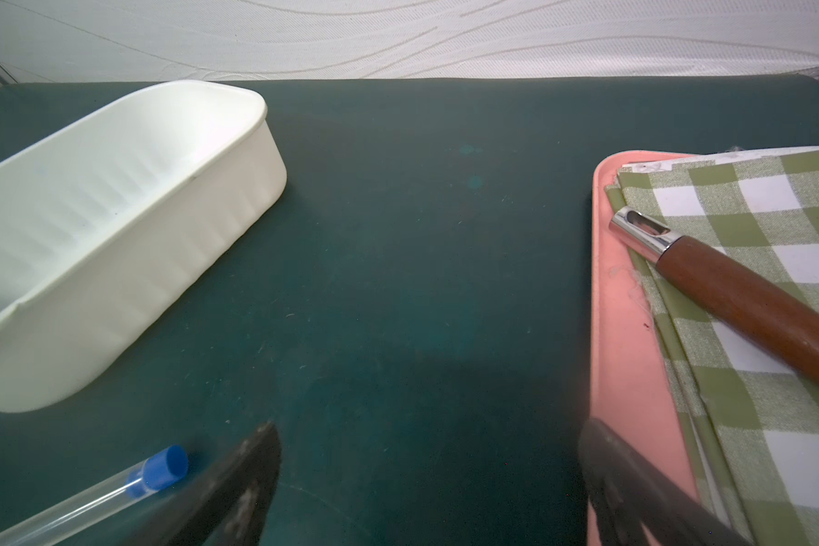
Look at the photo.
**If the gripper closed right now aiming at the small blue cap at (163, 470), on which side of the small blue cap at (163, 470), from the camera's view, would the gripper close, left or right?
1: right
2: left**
1

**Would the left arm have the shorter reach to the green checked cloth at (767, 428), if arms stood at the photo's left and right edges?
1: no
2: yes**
1

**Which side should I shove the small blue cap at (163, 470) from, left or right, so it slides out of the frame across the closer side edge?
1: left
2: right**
2

